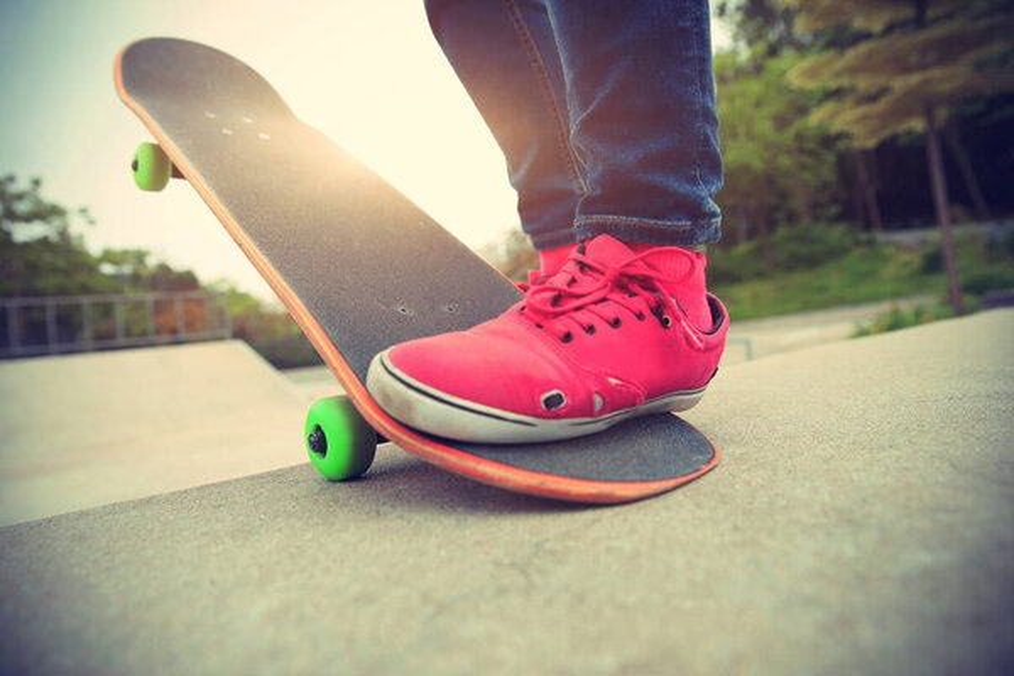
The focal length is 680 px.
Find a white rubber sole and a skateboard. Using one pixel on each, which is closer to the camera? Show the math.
White rubber sole: at (485, 416), depth ≈ 40.9 cm
Skateboard: at (364, 278), depth ≈ 60.9 cm
Depths: 40.9 < 60.9
Closer to the camera: white rubber sole
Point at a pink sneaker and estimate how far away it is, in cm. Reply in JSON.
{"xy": [566, 354], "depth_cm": 44.4}
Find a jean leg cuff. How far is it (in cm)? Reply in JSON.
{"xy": [649, 230], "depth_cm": 48.4}
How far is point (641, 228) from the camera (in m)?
0.485
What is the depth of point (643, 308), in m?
0.473
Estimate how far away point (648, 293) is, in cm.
48.1
